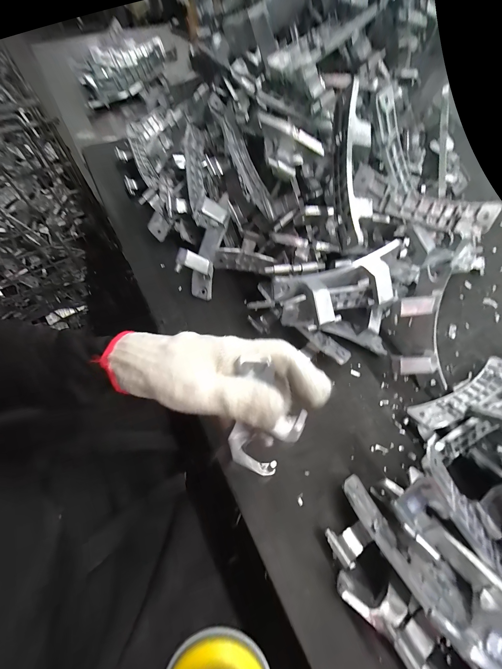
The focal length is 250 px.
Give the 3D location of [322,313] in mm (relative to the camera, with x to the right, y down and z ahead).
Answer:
(74, -22, 260)

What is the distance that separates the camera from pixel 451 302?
381 millimetres

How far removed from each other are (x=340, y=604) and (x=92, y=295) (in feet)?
2.815

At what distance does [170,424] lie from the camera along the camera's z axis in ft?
1.221

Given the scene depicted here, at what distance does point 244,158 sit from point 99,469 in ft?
1.469

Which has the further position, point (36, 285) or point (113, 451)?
point (36, 285)

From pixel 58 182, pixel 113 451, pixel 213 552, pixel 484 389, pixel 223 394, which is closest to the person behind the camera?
pixel 223 394

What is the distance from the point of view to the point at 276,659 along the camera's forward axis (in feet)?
1.142

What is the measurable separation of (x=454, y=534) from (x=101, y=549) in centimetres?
35.5

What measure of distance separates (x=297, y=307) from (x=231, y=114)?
309 mm

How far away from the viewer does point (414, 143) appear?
1.090 ft

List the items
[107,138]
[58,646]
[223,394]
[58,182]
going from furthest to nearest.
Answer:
[58,182], [107,138], [58,646], [223,394]

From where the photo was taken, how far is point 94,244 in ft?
2.124

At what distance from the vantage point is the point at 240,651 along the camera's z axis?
163 mm

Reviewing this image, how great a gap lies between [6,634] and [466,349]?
0.533 meters

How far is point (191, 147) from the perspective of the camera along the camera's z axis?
35.8 cm

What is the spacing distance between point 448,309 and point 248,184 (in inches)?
13.59

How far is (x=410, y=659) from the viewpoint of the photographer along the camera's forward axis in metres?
0.196

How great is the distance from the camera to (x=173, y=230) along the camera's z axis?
15.89 inches

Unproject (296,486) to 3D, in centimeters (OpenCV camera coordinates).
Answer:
(5.0, 16.8, 27.7)

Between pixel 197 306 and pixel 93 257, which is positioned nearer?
pixel 197 306

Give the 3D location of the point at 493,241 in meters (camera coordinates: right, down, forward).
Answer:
(0.421, -0.161, 0.435)
